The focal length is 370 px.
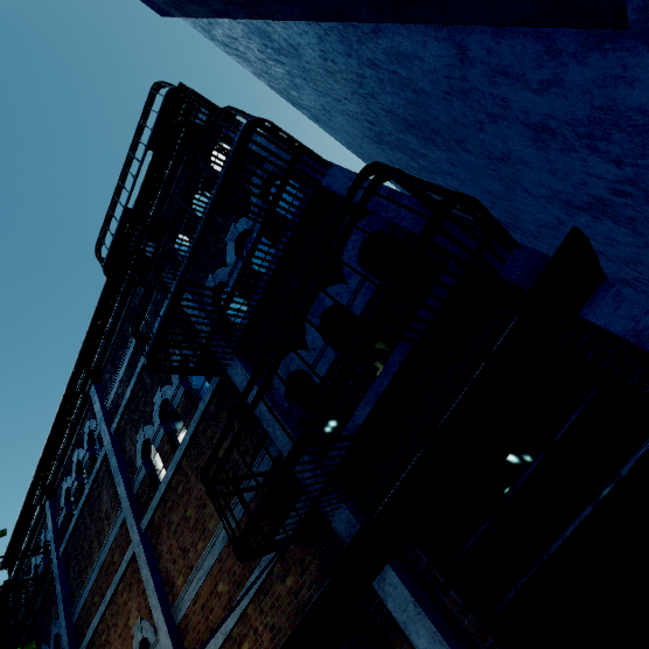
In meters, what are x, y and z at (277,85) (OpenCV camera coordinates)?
(-1.19, -6.00, 9.38)

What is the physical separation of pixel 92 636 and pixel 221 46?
42.6 feet

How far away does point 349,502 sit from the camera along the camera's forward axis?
3.94 meters

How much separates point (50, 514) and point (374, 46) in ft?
42.6

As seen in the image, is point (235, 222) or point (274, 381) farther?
point (235, 222)

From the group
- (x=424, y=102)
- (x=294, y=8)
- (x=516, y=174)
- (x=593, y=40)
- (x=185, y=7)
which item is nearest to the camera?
(x=593, y=40)

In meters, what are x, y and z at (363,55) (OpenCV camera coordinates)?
(0.53, -3.66, 5.07)

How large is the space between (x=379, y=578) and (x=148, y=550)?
4.98m

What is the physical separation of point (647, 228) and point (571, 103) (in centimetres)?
305

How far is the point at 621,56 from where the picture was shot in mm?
2736

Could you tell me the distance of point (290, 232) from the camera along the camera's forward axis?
17.1ft

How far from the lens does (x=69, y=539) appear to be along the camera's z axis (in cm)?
930

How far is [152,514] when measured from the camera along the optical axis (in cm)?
667

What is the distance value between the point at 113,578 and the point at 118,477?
1923 millimetres

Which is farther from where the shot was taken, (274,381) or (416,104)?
(416,104)

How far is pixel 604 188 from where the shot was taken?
4948 mm

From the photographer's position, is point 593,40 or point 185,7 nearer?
point 593,40

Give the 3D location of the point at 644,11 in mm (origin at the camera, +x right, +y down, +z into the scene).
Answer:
(1920, -1878, 2209)

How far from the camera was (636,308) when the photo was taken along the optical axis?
2505mm

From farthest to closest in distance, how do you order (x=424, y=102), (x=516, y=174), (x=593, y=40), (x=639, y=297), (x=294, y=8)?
(x=516, y=174)
(x=424, y=102)
(x=294, y=8)
(x=593, y=40)
(x=639, y=297)

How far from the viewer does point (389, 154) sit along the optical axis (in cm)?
993

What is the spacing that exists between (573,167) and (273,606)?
6.70 metres

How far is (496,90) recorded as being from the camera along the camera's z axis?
13.4ft
